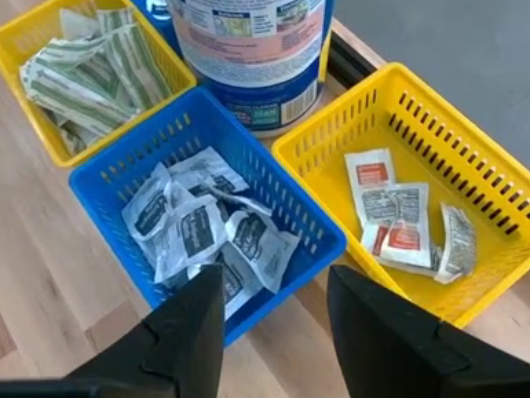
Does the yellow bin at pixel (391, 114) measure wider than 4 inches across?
yes
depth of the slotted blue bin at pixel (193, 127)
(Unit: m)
Estimated at 0.330 meters.
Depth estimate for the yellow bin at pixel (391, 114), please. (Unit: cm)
I'd estimate 33.3 centimeters.
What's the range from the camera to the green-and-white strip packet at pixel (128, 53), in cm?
The depth is 34.4 centimeters.
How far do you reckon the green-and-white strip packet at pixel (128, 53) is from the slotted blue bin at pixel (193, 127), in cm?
Somewhere around 8.0 centimeters.
